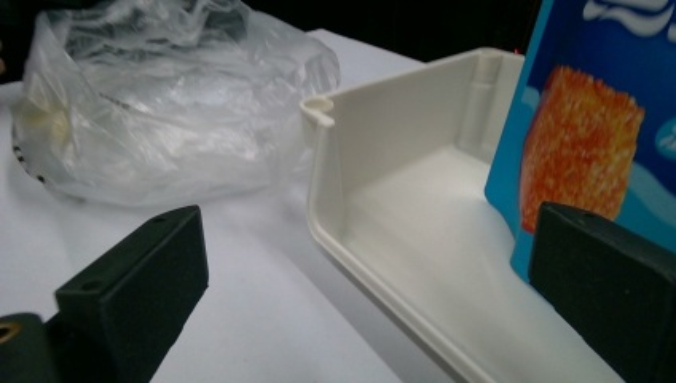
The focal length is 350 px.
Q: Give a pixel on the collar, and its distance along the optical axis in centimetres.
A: I can't see the collar here.
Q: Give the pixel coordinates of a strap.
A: I can't see the strap here.
